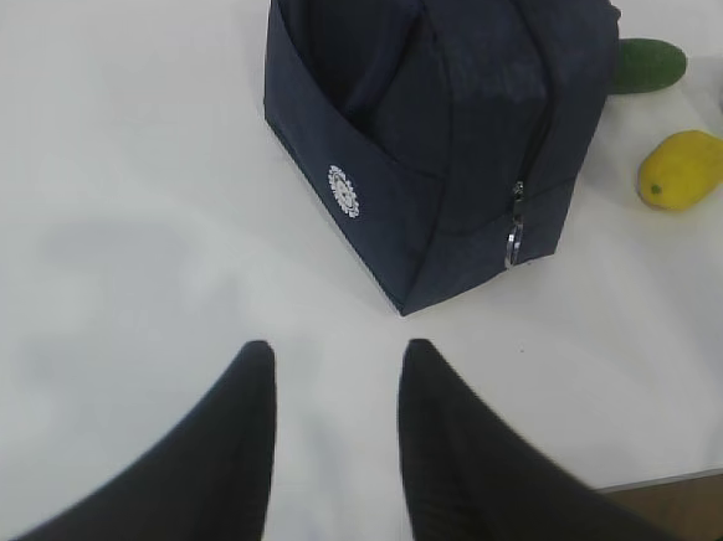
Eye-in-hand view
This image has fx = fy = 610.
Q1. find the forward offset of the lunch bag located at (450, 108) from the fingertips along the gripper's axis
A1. 175 mm.

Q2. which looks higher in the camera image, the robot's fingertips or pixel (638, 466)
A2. The robot's fingertips.

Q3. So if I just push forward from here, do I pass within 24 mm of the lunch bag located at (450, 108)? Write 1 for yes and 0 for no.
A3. 0

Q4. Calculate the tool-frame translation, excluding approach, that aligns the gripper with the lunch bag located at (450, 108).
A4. 53 mm to the right, 22 mm up.

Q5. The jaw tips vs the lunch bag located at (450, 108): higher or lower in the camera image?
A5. Lower.

